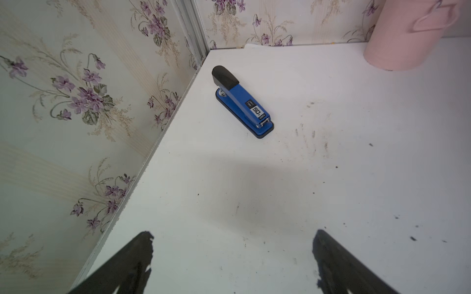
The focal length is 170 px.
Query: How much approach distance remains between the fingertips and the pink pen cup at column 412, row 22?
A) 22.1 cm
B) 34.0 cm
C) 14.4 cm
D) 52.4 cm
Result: A)
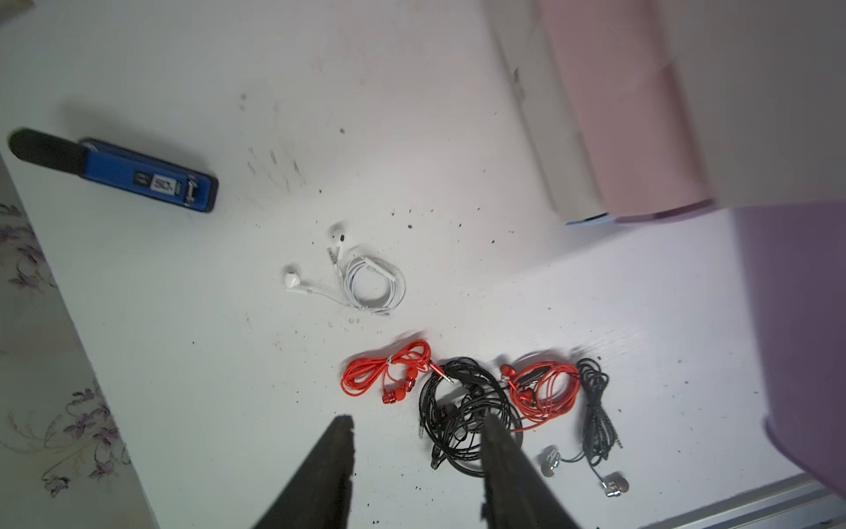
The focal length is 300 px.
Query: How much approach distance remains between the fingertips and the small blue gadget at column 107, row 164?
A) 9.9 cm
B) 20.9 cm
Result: B)
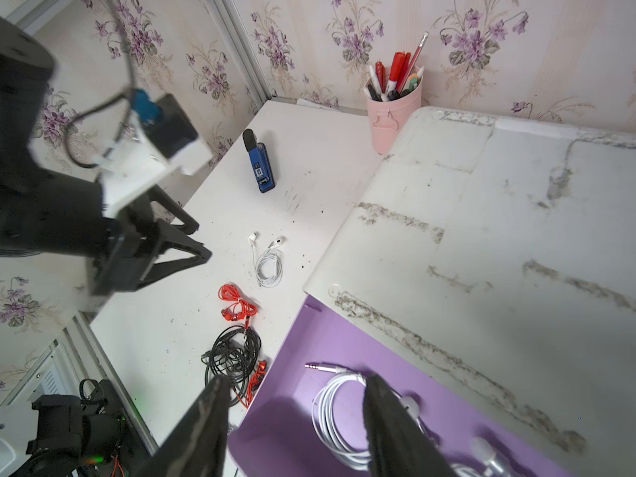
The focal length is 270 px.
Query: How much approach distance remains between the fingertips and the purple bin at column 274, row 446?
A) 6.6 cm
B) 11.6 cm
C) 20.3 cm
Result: A)
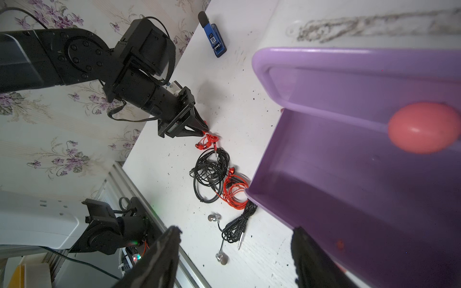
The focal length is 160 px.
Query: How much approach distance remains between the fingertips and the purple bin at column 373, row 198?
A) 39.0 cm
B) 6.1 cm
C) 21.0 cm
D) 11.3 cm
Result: B)
